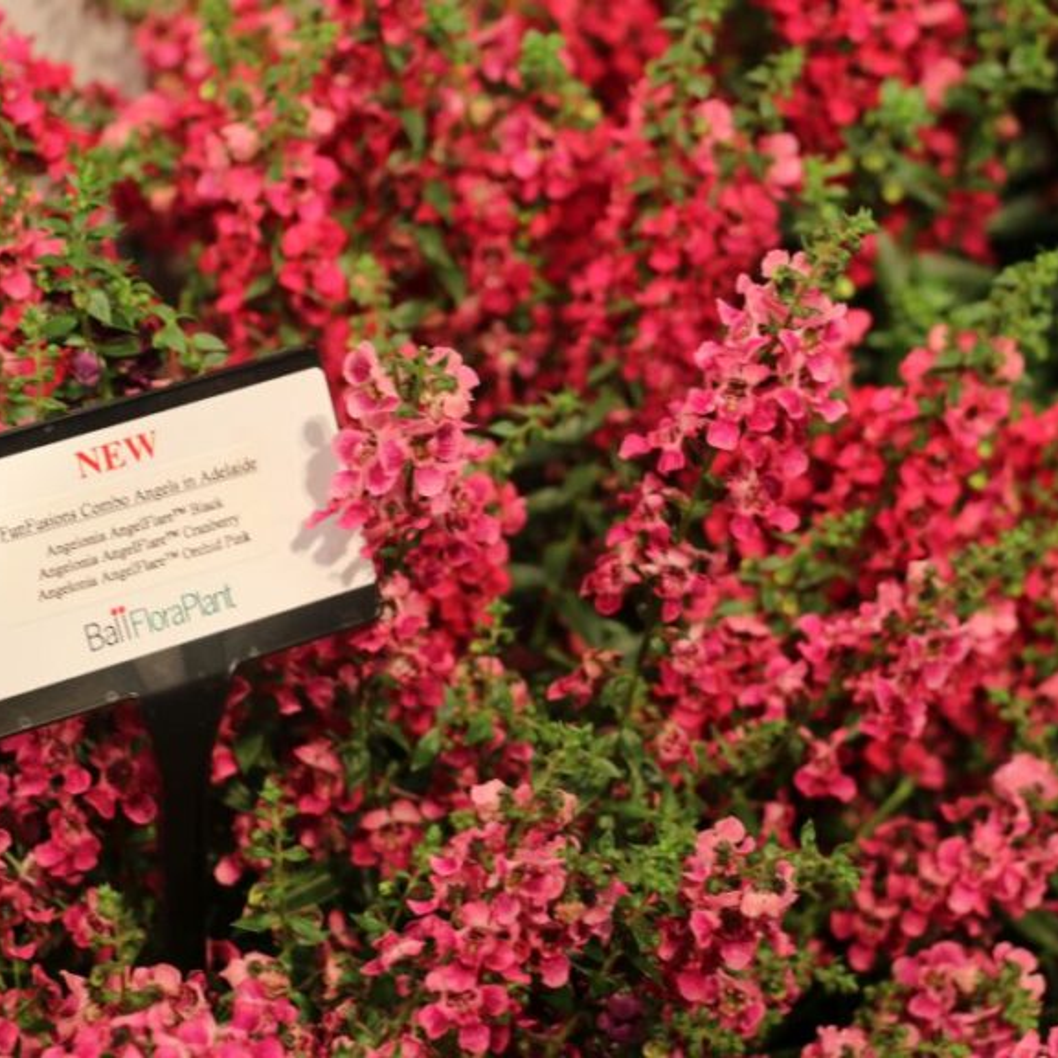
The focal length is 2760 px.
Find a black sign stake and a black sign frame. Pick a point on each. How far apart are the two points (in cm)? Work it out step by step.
Black sign stake: pixel (140, 575), depth: about 86.6 cm
Black sign frame: pixel (169, 660), depth: about 86.8 cm
Difference in the image plane: about 2.8 cm
Depth difference = 86.8 - 86.6 = 0.2 cm
Total distance = sqrt(difference in the image plane^2 + depth difference^2) = sqrt(2.8^2 + 0.2^2) = 2.8 cm
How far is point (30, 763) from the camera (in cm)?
90.2
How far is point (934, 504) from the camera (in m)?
1.036
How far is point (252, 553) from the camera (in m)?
0.879
